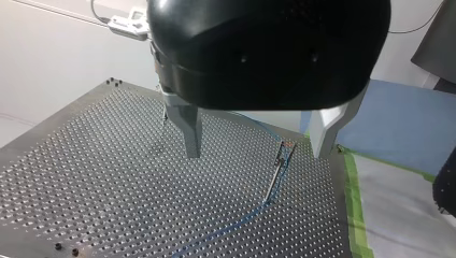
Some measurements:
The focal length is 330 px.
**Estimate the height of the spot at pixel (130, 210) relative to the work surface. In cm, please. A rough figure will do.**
0 cm

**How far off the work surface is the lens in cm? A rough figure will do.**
49 cm

